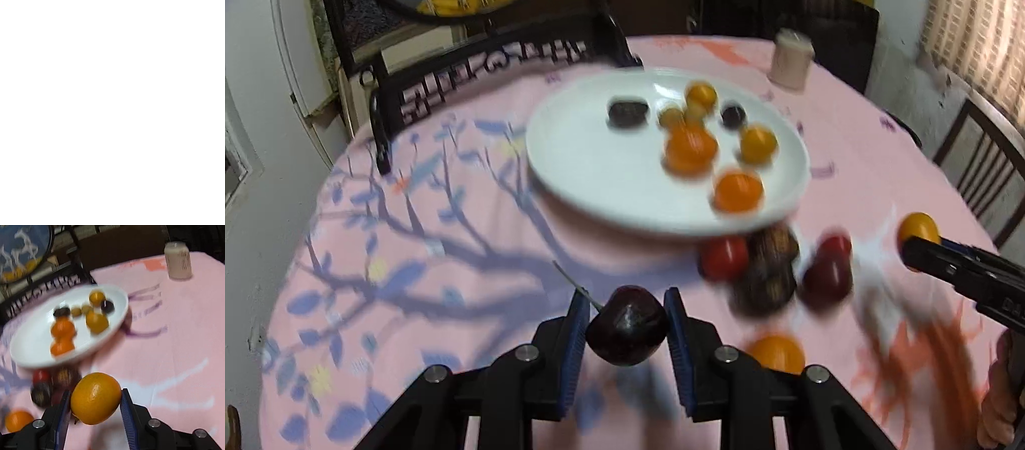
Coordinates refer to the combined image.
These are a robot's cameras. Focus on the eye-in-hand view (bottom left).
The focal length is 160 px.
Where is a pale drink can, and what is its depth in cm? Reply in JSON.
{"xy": [178, 261], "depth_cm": 28.9}
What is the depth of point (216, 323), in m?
0.192
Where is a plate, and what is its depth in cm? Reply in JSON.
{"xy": [31, 344], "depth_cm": 32.7}
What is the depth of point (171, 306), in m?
0.260
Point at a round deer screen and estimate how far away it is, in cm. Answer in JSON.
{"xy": [10, 243], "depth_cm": 36.1}
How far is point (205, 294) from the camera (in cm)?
24.9
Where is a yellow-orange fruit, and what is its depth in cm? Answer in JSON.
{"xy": [95, 398], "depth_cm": 10.3}
